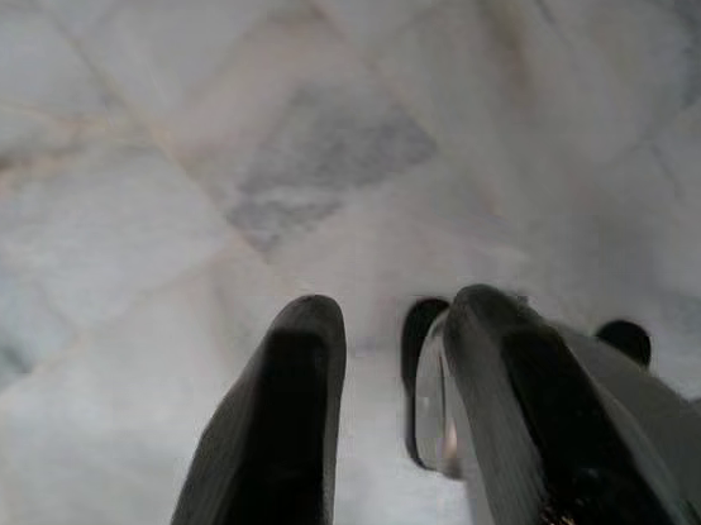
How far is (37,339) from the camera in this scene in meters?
0.657

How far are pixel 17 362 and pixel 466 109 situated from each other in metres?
0.650

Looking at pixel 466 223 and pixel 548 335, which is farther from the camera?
pixel 466 223

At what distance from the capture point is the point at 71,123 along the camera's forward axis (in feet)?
2.173

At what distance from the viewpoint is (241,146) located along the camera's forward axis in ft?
2.129

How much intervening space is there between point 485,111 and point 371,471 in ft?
1.525

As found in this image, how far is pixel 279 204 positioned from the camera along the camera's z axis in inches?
25.38

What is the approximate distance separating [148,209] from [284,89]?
22.7cm

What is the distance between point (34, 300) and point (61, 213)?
116 mm

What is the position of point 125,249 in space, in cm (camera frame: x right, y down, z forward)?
(-28.2, -1.6, 65.3)

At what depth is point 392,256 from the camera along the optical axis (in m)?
0.635

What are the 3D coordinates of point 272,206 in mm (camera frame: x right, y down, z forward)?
(-96, -69, 645)

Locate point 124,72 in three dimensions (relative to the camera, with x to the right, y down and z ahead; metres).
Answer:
(-0.285, -0.240, 0.660)

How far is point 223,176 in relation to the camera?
64.9cm

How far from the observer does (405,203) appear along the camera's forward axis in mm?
636

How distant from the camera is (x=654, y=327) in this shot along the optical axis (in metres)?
0.622

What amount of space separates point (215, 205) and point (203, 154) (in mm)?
65

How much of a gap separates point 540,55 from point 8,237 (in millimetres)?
708

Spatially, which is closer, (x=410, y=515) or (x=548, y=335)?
(x=548, y=335)

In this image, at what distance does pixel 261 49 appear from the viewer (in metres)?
0.651

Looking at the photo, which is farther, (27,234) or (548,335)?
(27,234)
